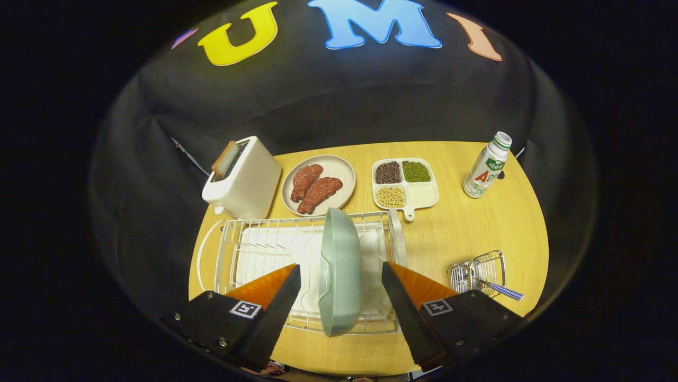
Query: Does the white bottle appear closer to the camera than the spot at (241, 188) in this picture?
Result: yes
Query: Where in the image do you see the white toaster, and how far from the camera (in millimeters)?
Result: (243, 180), 346mm
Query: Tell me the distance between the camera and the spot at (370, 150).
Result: It's roughly 511mm from the lens.
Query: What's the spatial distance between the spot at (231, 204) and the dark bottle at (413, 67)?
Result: This image doesn't seem to have a dark bottle in it.
